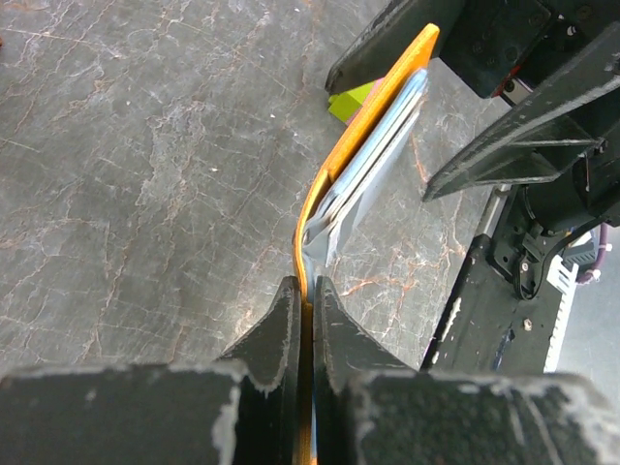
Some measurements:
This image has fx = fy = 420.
**Hey, which is nearer the camera, the spot at <229, 138> or the spot at <530, 316>?
[A] the spot at <530, 316> [B] the spot at <229, 138>**
B

**Hey, which is nearer the camera, the spot at <266, 101> or the spot at <329, 202>?
[A] the spot at <266, 101> [B] the spot at <329, 202>**
B

**Hey, which is nearer the camera, the spot at <248, 42> or the spot at <17, 192>?
[A] the spot at <17, 192> [B] the spot at <248, 42>**
A

**Report the depth value at the spot at <304, 148>.
[A] 67 millimetres [B] 350 millimetres [C] 202 millimetres [D] 116 millimetres**
B

**Estimate how far the spot at <530, 316> lies from the spot at <248, 42> in the physical scene.
[A] 706 millimetres [B] 186 millimetres [C] 362 millimetres [D] 95 millimetres**
C

**what is distance between the spot at <266, 101> and the spot at <329, 202>
[A] 1986 millimetres [B] 496 millimetres [C] 992 millimetres [D] 248 millimetres**
D

